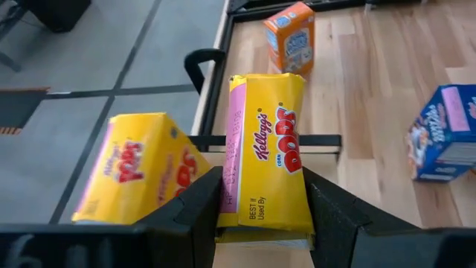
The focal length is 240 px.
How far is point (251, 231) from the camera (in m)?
0.082
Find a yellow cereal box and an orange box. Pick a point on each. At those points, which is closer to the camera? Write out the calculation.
Yellow cereal box: pixel (151, 162), depth ≈ 13.4 cm
Orange box: pixel (290, 25), depth ≈ 38.7 cm
Comparison: 13.4 < 38.7
Closer to the camera: yellow cereal box
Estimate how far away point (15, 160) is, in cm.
189.3
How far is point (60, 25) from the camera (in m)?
2.776
